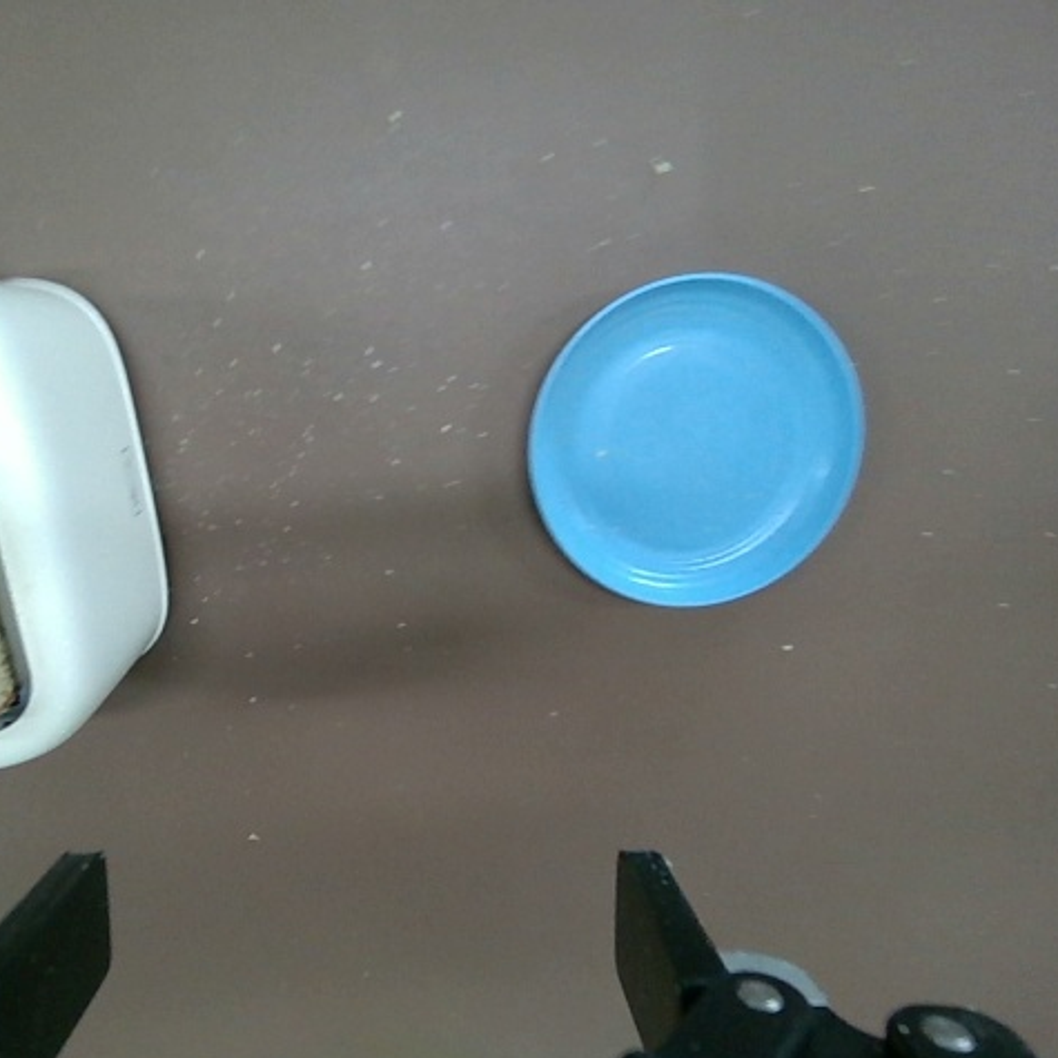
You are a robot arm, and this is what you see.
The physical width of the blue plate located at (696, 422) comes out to 198 mm.
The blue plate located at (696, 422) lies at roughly 520 mm from the camera.
